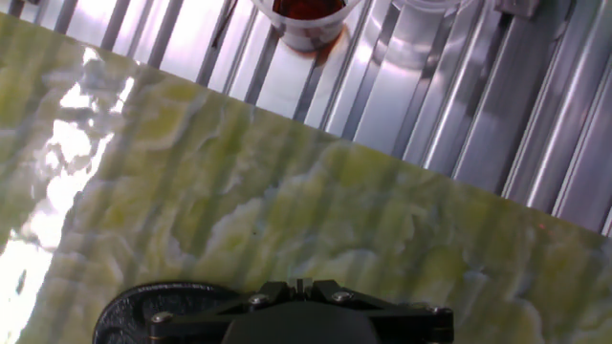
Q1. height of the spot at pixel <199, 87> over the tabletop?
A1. 0.0 cm

